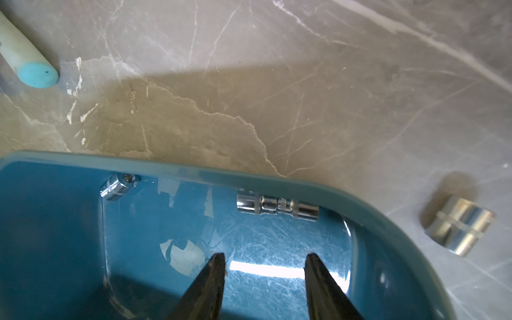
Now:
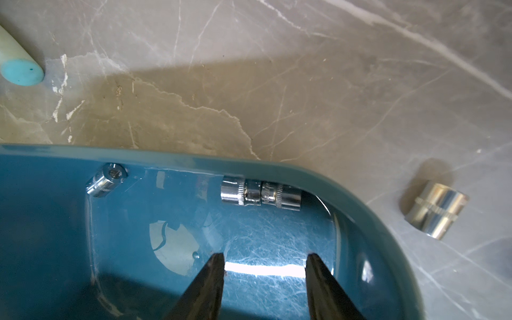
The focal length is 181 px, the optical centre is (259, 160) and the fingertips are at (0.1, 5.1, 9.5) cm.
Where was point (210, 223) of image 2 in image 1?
[223, 230]
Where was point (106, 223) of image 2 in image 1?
[119, 226]
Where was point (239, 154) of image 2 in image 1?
[254, 162]
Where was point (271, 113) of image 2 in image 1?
[288, 121]
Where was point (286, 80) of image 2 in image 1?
[303, 88]
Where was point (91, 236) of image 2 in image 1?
[103, 238]
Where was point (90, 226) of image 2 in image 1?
[102, 228]
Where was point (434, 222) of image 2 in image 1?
[458, 238]
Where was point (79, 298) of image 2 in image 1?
[90, 301]
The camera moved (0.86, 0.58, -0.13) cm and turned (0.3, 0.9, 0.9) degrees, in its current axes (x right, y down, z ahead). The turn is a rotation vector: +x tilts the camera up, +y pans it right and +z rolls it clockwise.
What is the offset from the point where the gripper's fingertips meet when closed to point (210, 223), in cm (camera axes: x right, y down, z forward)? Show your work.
Match in image 1: (223, 230)
Lens distortion: small
Without the rotation = (223, 230) rotated by (-0.3, -0.9, -0.9) degrees = (221, 232)
Shift in x = 221 - 210 = 11 px
Pixels from centre = 221 - 259 = -38 px
Depth = (focal length × move right - pixels from centre × move ahead) / shift = (181 × 0.86 - (-38) × (-0.13)) / 11 = (155.66 - 4.94) / 11 = 150.72 / 11 = 13.7 cm
Right of the camera ≈ -3.7 cm
Down from the camera ≈ 4.5 cm
Offset = (right, down, depth) - fingertips = (-3.7, 4.5, 13.7) - (0.1, 5.1, 9.5) = (-3.8, -0.6, 4.2) cm
Between the fingers? no
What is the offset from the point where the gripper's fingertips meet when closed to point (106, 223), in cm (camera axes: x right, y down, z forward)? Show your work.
Match in image 1: (119, 226)
Lens distortion: small
Without the rotation = (119, 226) rotated by (-0.3, -0.9, -0.9) degrees = (115, 230)
Shift in x = 115 - 106 = 9 px, too small to triangulate
Depth ≈ 16.7 cm
Right of the camera ≈ -14.2 cm
Down from the camera ≈ 5.4 cm
Offset = (right, down, depth) - fingertips = (-14.2, 5.4, 16.7) - (0.1, 5.1, 9.5) = (-14.3, 0.3, 7.2) cm
Between the fingers? no
